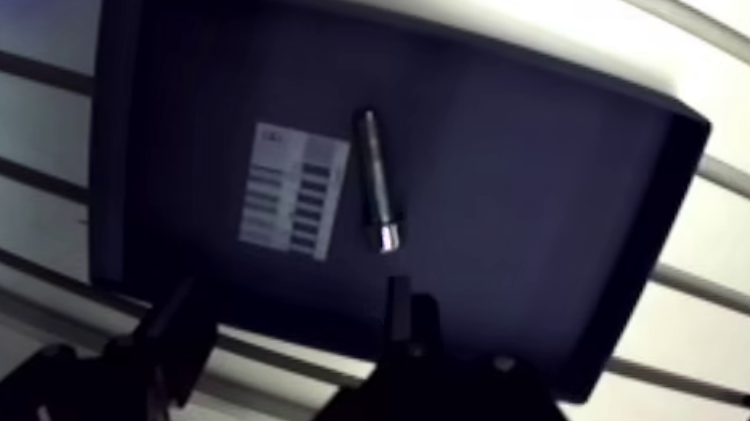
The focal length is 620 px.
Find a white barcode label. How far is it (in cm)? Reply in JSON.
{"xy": [296, 158], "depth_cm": 22.5}
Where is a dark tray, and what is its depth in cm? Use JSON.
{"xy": [543, 155], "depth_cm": 22.1}
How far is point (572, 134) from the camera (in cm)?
21.7
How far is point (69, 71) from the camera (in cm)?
22.3
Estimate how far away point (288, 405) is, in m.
0.290
